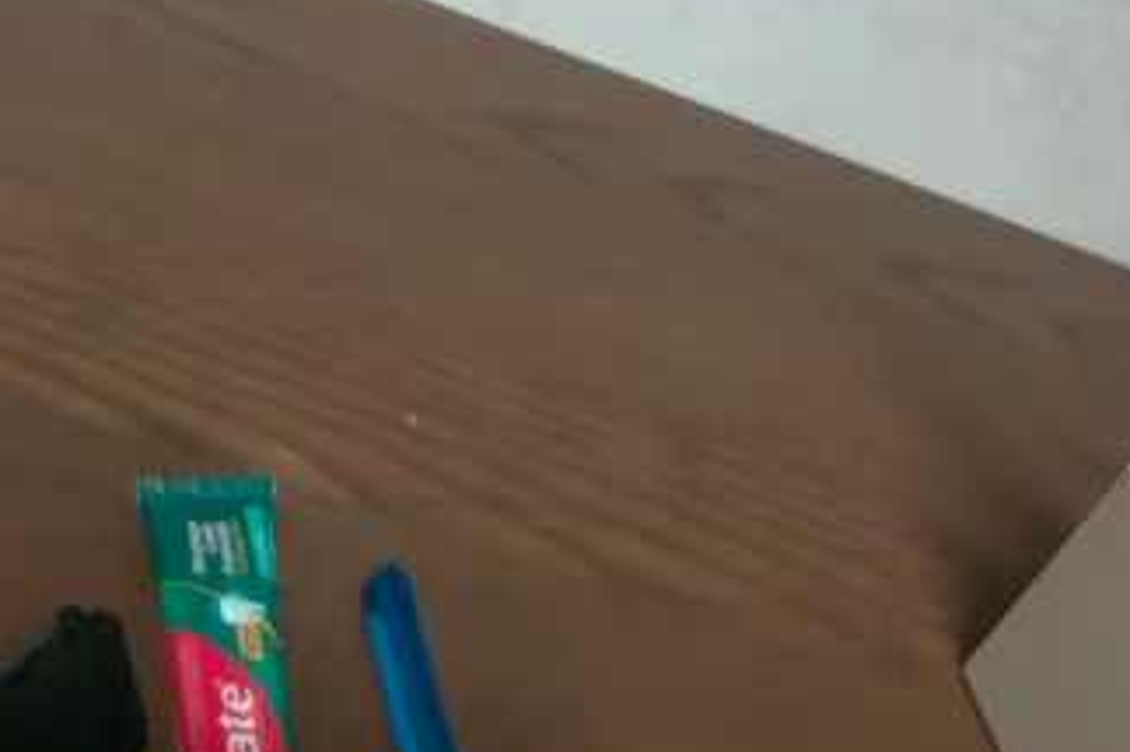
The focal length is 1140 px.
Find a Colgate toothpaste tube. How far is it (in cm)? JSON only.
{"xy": [208, 515], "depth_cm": 28.3}
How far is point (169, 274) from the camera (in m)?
0.365
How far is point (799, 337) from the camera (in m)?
0.472
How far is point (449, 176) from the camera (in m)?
0.473
